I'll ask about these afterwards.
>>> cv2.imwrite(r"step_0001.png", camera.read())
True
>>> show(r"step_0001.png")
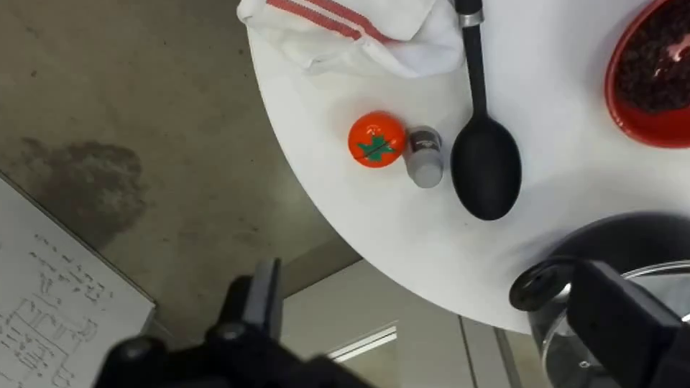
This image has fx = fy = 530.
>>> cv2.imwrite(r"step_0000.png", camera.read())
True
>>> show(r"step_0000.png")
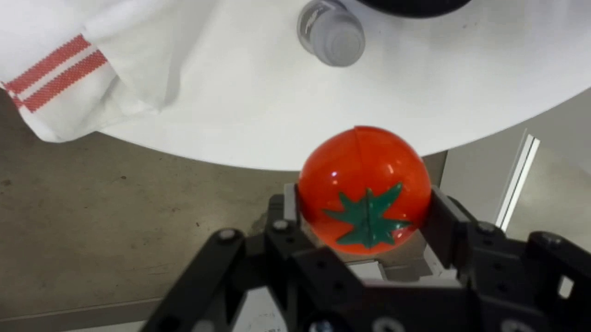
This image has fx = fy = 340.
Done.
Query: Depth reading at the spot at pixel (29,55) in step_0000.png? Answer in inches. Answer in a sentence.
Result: The spot at pixel (29,55) in step_0000.png sits 9.3 inches from the camera.
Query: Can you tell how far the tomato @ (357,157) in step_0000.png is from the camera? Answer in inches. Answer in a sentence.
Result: The tomato @ (357,157) in step_0000.png lies at roughly 5.5 inches from the camera.
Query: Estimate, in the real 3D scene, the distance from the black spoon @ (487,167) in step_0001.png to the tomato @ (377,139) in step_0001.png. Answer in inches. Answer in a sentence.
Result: Measured point to point, the black spoon @ (487,167) in step_0001.png and the tomato @ (377,139) in step_0001.png are 4.6 inches apart.
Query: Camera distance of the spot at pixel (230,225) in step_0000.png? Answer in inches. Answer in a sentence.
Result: From where the picture was taken, the spot at pixel (230,225) in step_0000.png is about 54.6 inches away.
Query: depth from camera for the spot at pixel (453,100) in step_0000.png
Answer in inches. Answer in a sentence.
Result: From the look of it, the spot at pixel (453,100) in step_0000.png is 13.5 inches from the camera.
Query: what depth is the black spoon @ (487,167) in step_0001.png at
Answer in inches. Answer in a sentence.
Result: From the look of it, the black spoon @ (487,167) in step_0001.png is 21.7 inches from the camera.
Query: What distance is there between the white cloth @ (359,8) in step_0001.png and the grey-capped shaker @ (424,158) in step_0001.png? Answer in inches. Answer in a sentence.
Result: The straight-line distance between the white cloth @ (359,8) in step_0001.png and the grey-capped shaker @ (424,158) in step_0001.png is 6.1 inches.
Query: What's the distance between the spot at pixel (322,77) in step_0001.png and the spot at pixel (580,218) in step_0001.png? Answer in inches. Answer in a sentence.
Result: From the spot at pixel (322,77) in step_0001.png to the spot at pixel (580,218) in step_0001.png it is 13.9 inches.
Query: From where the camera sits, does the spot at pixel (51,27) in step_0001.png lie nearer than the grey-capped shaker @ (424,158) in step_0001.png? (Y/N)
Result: N
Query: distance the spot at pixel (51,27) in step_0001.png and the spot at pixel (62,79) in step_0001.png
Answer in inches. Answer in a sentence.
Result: In the real scene, the spot at pixel (51,27) in step_0001.png and the spot at pixel (62,79) in step_0001.png are separated by 5.3 inches, point to point.
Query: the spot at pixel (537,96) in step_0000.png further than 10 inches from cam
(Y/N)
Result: Y
